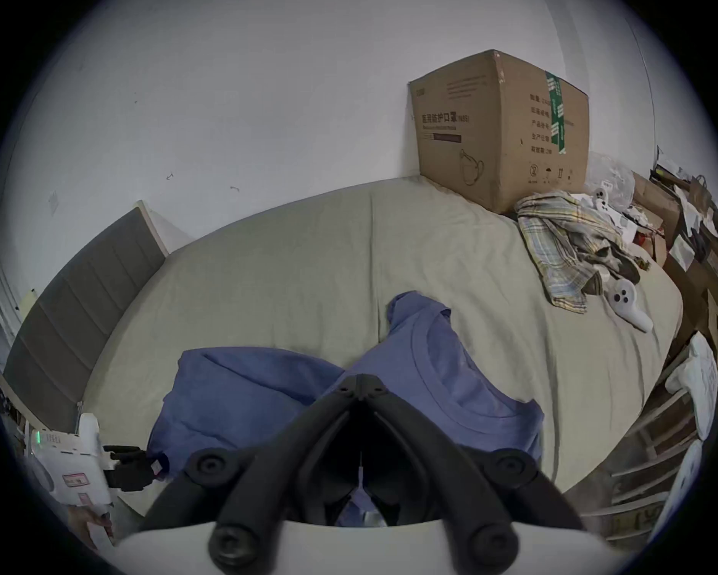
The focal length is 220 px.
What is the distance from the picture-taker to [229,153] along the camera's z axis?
77.0cm

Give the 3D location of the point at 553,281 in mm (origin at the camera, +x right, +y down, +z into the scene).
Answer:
(349, -10, 287)

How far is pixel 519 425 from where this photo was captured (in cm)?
15.5

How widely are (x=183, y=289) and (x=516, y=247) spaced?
917mm

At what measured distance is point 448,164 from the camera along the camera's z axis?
28.01 inches

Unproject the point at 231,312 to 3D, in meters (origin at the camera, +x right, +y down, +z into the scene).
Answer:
(-0.265, 0.051, 0.400)

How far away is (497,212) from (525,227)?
0.144 m

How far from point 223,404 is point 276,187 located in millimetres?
966

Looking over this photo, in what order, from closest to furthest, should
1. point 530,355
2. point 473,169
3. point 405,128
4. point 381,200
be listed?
point 530,355 → point 473,169 → point 381,200 → point 405,128

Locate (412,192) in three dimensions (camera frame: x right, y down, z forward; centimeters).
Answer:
(20.3, -35.8, 75.5)

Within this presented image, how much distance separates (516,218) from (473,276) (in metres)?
0.338

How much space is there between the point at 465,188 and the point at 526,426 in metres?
0.741

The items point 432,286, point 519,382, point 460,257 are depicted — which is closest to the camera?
point 519,382

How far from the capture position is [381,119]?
81.6cm

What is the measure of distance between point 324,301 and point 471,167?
0.636 meters

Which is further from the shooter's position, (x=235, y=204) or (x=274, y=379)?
(x=235, y=204)

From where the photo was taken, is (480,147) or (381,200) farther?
(381,200)

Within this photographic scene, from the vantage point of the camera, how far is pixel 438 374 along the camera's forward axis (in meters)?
0.219

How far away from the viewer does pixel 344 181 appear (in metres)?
0.975

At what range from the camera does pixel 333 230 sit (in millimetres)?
596

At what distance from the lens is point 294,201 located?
37.70 inches

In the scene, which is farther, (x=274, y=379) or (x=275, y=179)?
(x=275, y=179)

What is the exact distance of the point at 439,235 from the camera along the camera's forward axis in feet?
1.560
